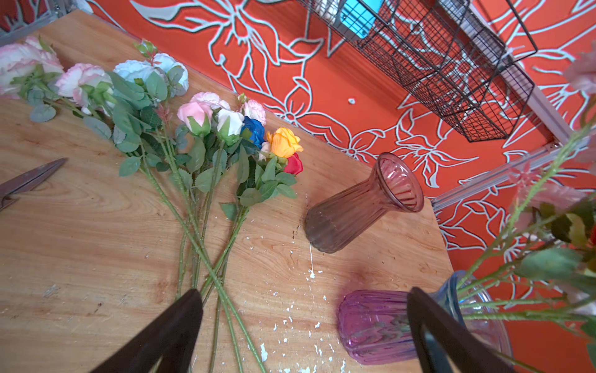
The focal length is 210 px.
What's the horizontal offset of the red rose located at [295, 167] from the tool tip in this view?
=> left 12 mm
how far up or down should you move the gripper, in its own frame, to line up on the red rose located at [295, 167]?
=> down 92 mm
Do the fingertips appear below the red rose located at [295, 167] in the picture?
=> yes
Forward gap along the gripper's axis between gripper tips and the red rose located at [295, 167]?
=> roughly 349 mm
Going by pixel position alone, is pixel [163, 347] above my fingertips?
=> no
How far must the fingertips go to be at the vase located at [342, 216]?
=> roughly 282 mm
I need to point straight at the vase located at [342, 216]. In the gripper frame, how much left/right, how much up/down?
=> right 73 mm, then down 131 mm
